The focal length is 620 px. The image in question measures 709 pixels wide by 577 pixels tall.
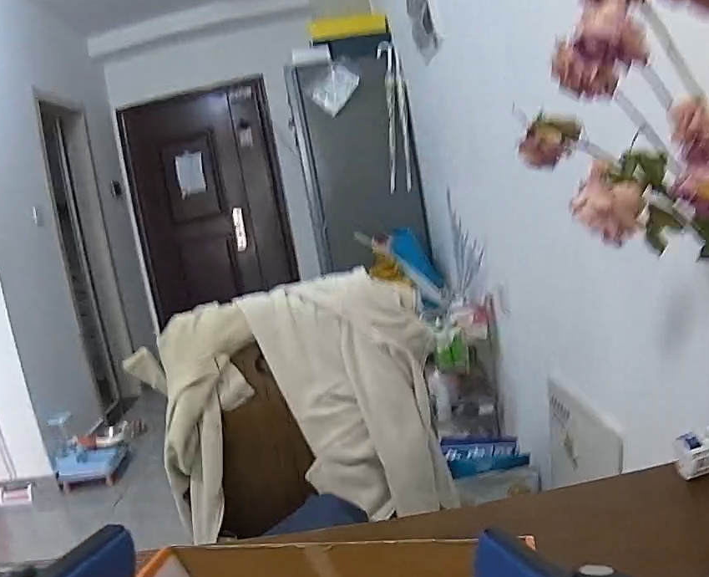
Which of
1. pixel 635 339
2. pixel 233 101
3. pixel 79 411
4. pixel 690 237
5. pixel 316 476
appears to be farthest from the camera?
pixel 233 101

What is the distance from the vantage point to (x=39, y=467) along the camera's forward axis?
263.5 cm

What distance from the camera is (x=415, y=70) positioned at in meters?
2.562

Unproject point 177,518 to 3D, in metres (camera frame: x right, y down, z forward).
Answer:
(-0.700, 0.899, 2.265)

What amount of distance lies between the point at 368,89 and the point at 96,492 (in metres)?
2.313

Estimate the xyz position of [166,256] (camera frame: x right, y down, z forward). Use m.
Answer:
(-1.457, -0.275, 4.714)

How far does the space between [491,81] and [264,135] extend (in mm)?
3276

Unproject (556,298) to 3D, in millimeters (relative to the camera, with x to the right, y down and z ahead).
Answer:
(467, 12, 1390)

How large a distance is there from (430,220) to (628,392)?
1964 millimetres

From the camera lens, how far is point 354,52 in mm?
2948

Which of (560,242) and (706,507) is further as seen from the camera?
(560,242)

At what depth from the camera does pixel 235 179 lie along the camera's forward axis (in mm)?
4671

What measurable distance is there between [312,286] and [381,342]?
0.174 metres

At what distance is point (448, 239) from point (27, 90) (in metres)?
2.441

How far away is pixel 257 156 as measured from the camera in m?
4.657

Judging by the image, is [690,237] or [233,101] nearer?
[690,237]

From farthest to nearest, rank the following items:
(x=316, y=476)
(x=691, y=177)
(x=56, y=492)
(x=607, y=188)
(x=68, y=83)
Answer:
(x=68, y=83) > (x=56, y=492) > (x=316, y=476) > (x=607, y=188) > (x=691, y=177)

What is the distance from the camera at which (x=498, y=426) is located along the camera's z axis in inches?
82.31

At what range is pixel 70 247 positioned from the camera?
11.711ft

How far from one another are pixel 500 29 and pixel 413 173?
162.9cm

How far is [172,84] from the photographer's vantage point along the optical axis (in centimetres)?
450.0

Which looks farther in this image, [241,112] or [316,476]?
[241,112]

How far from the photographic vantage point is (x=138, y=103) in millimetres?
4513
